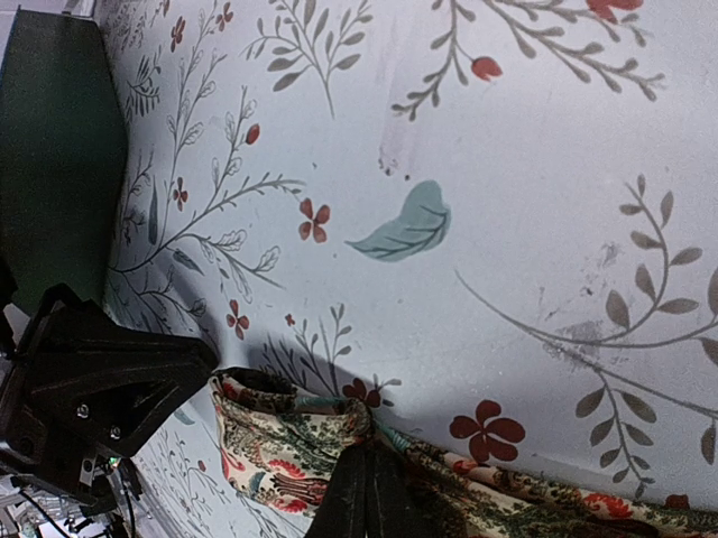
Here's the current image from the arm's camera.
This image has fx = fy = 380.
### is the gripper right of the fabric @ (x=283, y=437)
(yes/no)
yes

